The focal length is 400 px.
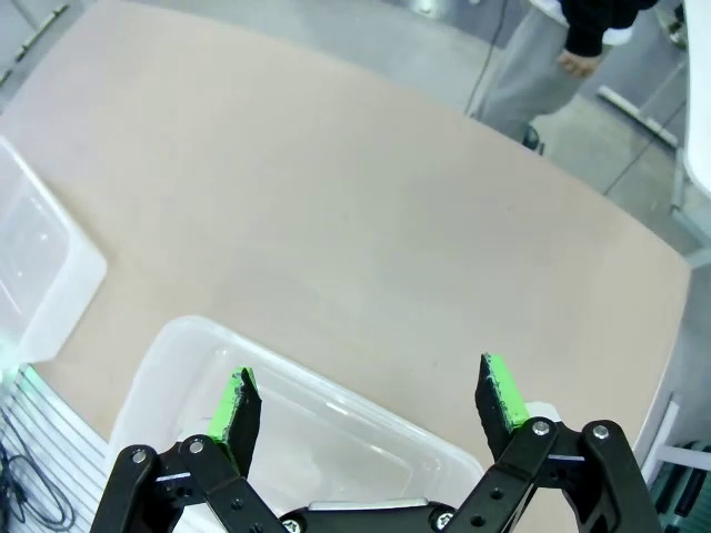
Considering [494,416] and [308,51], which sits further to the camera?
[308,51]

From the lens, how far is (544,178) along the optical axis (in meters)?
0.470

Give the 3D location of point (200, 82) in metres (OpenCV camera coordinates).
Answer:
(-0.223, -0.274, 0.505)

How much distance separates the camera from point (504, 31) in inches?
60.53

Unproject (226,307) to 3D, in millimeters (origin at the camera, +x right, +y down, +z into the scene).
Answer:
(-146, 37, 437)

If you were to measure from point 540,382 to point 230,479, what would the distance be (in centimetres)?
41.2

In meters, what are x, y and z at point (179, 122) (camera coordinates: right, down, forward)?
(-0.242, -0.207, 0.491)

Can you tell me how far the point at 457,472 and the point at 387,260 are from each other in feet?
0.820

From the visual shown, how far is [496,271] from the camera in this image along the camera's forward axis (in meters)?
0.444

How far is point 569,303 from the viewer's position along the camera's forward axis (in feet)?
1.430

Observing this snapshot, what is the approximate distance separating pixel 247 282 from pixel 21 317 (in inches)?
14.15

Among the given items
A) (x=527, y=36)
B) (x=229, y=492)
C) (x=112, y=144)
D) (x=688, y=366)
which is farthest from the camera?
(x=688, y=366)

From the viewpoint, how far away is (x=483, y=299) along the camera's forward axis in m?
0.438

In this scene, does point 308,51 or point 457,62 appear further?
point 457,62

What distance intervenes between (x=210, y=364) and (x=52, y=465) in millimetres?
297

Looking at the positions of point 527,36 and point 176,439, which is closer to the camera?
point 176,439

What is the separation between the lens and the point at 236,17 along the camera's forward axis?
1574 millimetres

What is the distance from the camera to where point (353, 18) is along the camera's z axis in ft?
5.078

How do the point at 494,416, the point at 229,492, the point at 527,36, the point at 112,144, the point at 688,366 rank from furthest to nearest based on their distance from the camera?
the point at 688,366 > the point at 527,36 > the point at 112,144 > the point at 494,416 > the point at 229,492

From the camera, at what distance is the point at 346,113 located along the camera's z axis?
0.489 m

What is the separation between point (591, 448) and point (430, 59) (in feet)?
5.608

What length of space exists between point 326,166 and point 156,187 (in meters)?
0.223

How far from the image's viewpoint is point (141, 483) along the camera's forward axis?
8.6 centimetres
